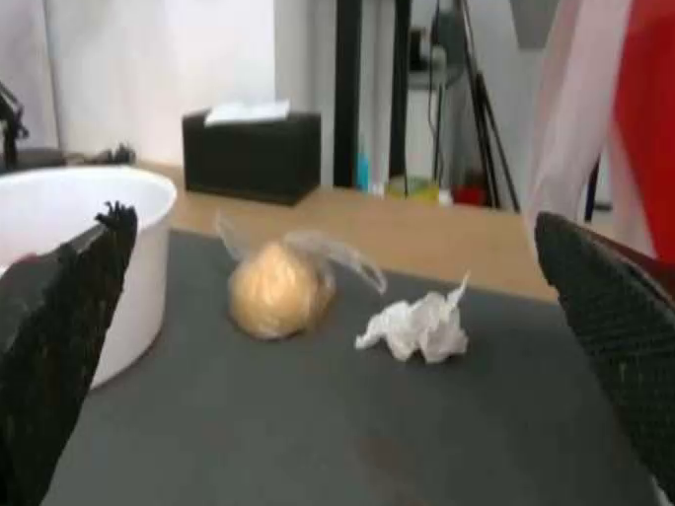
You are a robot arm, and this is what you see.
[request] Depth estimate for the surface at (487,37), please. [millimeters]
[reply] It's 2571 millimeters away.
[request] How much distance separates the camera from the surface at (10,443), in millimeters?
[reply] I'd say 73 millimeters.
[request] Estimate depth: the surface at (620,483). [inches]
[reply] The camera is 12.3 inches from the surface at (620,483).
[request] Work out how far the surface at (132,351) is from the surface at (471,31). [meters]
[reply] My estimate is 2.514 meters.
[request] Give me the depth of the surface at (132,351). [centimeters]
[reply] That's 38.5 centimeters.
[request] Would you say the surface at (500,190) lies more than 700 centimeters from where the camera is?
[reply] no
